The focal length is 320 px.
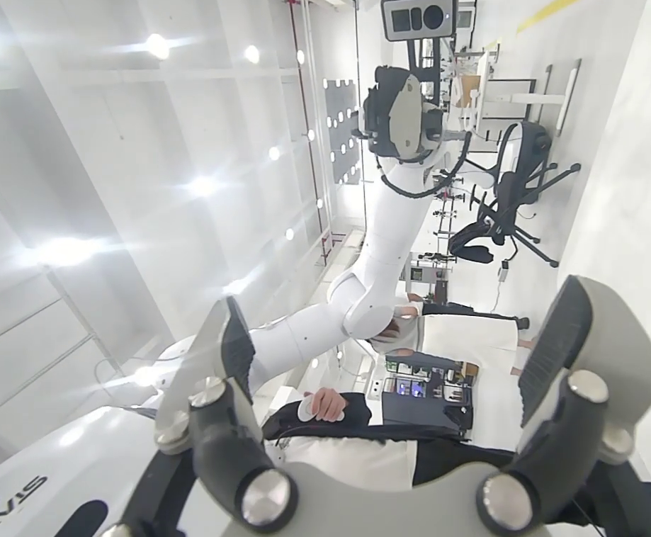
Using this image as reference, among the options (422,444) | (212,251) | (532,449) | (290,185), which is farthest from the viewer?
(290,185)

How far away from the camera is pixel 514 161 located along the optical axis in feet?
7.85

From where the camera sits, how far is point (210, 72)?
4558 mm

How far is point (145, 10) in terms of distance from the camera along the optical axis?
13.309 ft

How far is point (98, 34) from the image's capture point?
12.507 feet

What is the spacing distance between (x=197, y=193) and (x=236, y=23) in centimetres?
254.6

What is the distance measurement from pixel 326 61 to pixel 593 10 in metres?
4.89

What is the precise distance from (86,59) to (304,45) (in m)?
3.41

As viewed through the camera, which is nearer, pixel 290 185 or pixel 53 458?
pixel 53 458

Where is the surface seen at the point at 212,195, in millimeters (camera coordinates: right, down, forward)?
(-1455, -989, 4746)

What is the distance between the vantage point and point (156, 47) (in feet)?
13.70

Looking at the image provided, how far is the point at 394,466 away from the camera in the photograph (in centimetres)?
75.5

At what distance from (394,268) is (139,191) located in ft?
14.27

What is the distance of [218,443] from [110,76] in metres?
4.78

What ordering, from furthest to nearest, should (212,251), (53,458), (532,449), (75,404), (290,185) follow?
(290,185), (212,251), (75,404), (53,458), (532,449)

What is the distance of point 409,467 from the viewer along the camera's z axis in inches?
29.44

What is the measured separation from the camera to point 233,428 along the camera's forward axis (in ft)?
0.26

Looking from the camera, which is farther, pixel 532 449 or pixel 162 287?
pixel 162 287

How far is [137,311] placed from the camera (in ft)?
14.46

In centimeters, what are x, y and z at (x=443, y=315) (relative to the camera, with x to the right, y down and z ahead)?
(90.6, 36.1, 225.4)

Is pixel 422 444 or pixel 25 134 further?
pixel 25 134

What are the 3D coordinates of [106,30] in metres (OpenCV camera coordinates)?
(-2.153, -2.436, 3.858)

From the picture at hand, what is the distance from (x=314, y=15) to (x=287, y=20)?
596mm
